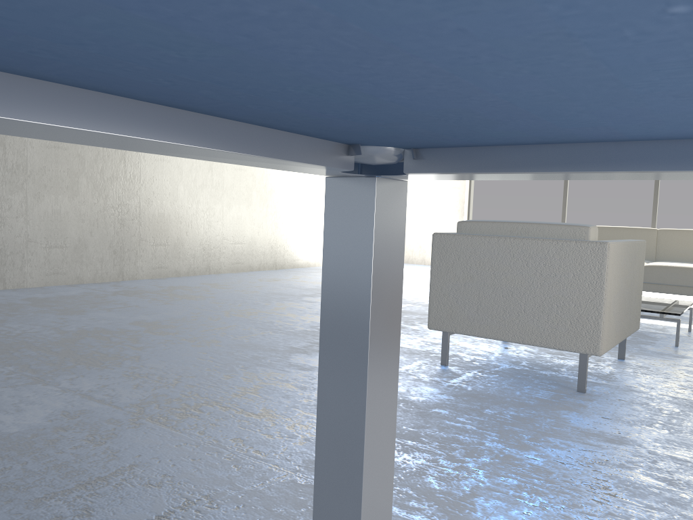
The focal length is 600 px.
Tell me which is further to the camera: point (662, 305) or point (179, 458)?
point (662, 305)

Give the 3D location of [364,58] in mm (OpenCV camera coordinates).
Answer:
(12, -130, 388)

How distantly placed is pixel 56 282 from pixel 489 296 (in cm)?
370

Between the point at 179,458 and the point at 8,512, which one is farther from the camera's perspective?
the point at 179,458

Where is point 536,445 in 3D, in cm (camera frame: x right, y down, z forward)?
(56, 55, 177)

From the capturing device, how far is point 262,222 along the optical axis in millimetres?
6680

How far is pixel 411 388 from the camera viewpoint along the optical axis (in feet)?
7.56

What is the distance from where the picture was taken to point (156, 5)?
0.30m

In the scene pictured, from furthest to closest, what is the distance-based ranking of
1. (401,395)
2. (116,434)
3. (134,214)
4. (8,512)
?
(134,214) > (401,395) > (116,434) > (8,512)

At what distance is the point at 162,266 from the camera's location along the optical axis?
222 inches

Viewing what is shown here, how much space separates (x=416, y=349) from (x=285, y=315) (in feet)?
3.64

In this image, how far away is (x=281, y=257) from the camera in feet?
22.9

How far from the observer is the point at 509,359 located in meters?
2.86

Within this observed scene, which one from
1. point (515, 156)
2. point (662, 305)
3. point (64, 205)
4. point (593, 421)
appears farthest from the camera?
point (64, 205)

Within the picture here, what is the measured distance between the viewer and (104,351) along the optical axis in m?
2.71

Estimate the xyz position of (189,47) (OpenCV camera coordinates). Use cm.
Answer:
(-10, -13, 38)

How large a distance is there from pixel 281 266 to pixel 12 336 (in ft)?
13.7

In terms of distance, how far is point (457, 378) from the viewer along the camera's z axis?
97.6 inches

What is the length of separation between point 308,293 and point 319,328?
4.96 ft

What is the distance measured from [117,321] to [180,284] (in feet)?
5.92

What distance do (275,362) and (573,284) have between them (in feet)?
4.20

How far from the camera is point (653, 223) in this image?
6970 millimetres

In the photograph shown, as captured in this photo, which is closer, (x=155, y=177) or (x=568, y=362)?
(x=568, y=362)
